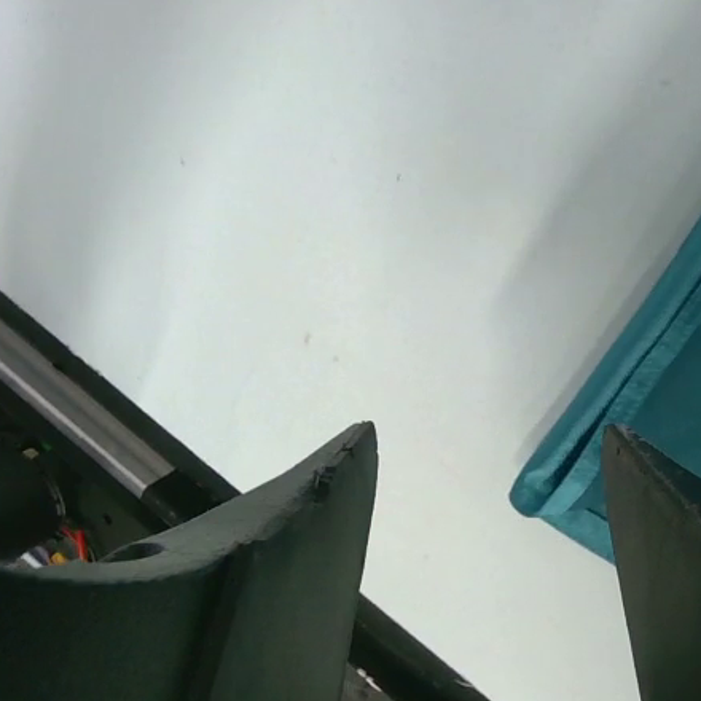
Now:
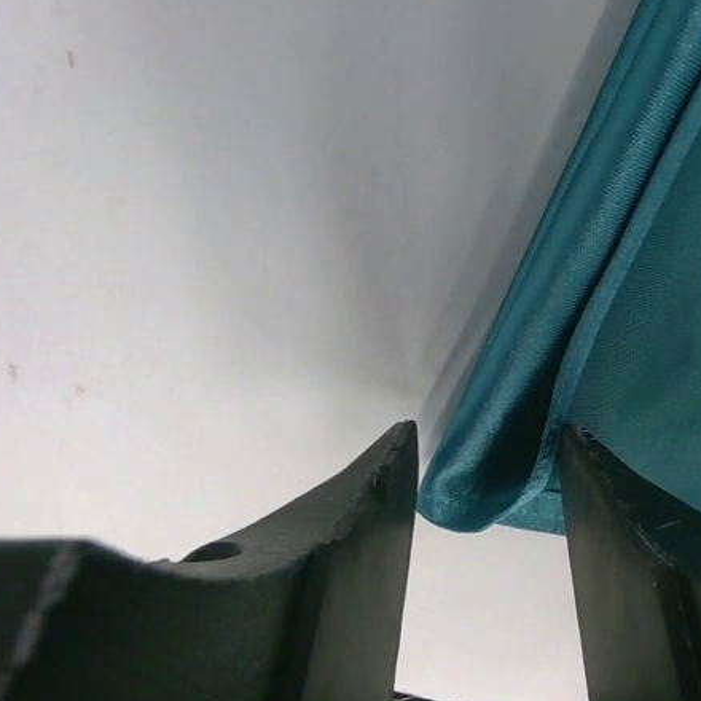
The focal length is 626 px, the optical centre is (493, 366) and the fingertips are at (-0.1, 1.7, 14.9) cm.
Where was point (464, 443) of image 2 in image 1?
[549, 456]
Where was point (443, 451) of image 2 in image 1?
[533, 458]
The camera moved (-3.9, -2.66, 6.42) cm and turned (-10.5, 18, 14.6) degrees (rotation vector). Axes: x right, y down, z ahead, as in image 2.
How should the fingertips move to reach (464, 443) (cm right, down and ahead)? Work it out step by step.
Match in image 1: (549, 456)
Lens distortion: small
Corrected for the turn = (549, 456) rotated by (10.5, -18, -14.6) degrees = (358, 350)
Parallax in x = 358 − 464 = -106 px
Pixels from centre = 358 − 493 = -135 px
Depth = (focal length × move right − pixels from centre × move ahead) ÷ parallax = (626 × (-3.9) − (-135) × 6.42) ÷ (-106) = (-2441.4 − (-866.7)) ÷ (-106) = -1574.7 ÷ (-106) = 14.9 cm
Right of the camera = (x − centre x) × depth ÷ focal length = (464 − 493) × 14.9 ÷ 626 = -0.7 cm
Down from the camera = (y − centre y) × depth ÷ focal length = (443 − 366) × 14.9 ÷ 626 = 1.8 cm
Offset = (right, down, depth) − fingertips = (-0.7, 1.8, 14.9) − (-0.1, 1.7, 14.9) = (-0.6, 0.1, 0.0) cm
Is that point where the fingertips would close? yes
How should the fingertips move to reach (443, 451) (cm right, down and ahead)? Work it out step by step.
Match in image 1: (533, 458)
Lens distortion: small
Corrected for the turn = (533, 458) rotated by (10.5, -18, -14.6) degrees = (343, 356)
Parallax in x = 343 − 443 = -100 px
Pixels from centre = 343 − 493 = -150 px
Depth = (focal length × move right − pixels from centre × move ahead) ÷ parallax = (626 × (-3.9) − (-150) × 6.42) ÷ (-100) = (-2441.4 − (-963)) ÷ (-100) = -1478.4 ÷ (-100) = 14.8 cm
Right of the camera = (x − centre x) × depth ÷ focal length = (443 − 493) × 14.8 ÷ 626 = -1.2 cm
Down from the camera = (y − centre y) × depth ÷ focal length = (451 − 366) × 14.8 ÷ 626 = 2.0 cm
Offset = (right, down, depth) − fingertips = (-1.2, 2.0, 14.8) − (-0.1, 1.7, 14.9) = (-1.1, 0.3, -0.1) cm
Is that point where the fingertips would close? yes
